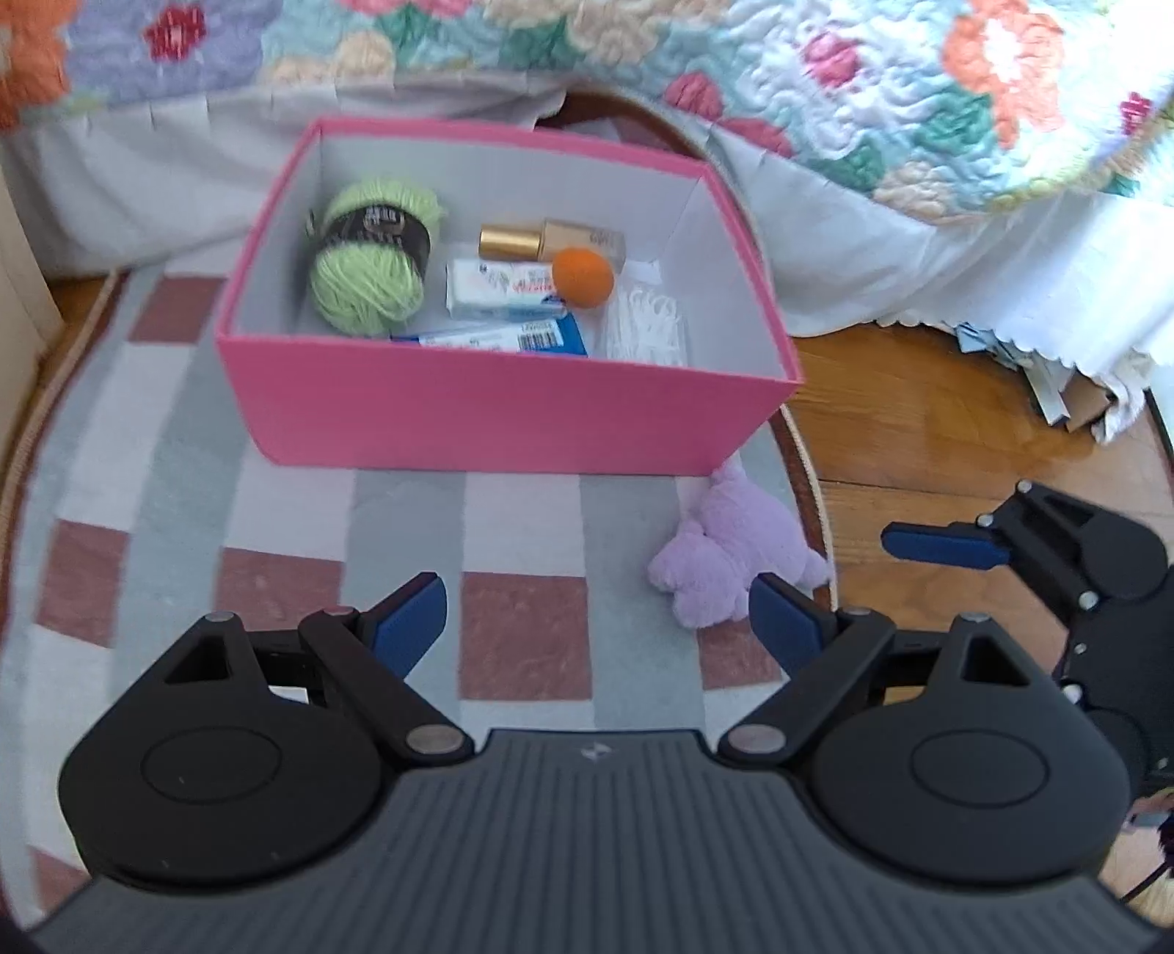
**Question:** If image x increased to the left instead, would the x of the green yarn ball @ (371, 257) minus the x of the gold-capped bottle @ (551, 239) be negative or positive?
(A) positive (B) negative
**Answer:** A

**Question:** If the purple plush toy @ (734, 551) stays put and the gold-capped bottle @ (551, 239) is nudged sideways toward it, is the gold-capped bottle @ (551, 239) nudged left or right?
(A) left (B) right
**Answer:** B

